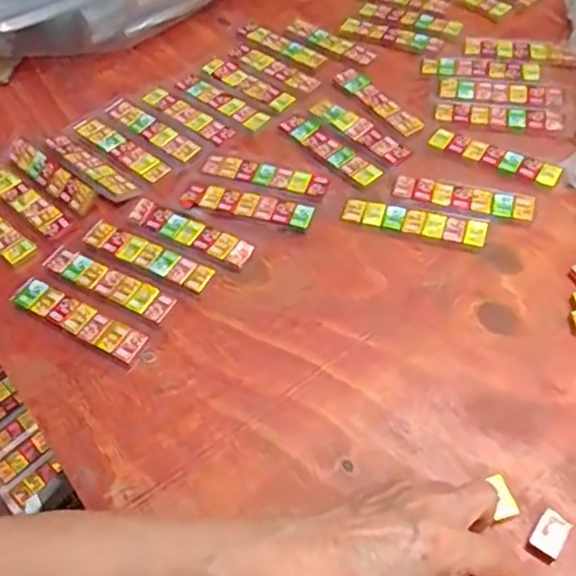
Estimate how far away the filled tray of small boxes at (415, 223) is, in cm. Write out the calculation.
Edge pixels: (342, 211), (487, 235)
Physical size ≈ 12.4 cm
Size in pixels = √((487 − 342)² + (235 − 211)²) = 147 px
Focal length ≈ 600 px
Depth = focal length × physical size / size in pixels = 600 × 12.4 / 147 = 50.6 cm
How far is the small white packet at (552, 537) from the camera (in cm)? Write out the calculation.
Edge pixels: (561, 515), (540, 552)
Physical size ≈ 2.5 cm
Size in pixels = √((561 − 540)² + (552 − 515)²) = 43 px
Depth = focal length × physical size / size in pixels = 600 × 2.5 / 43 = 34.9 cm
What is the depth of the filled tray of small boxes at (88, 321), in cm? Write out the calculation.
Edge pixels: (19, 287), (140, 351)
Physical size ≈ 10.7 cm
Size in pixels = √((140 − 19)² + (351 − 287)²) = 137 px
Depth = focal length × physical size / size in pixels = 600 × 10.7 / 137 = 46.9 cm
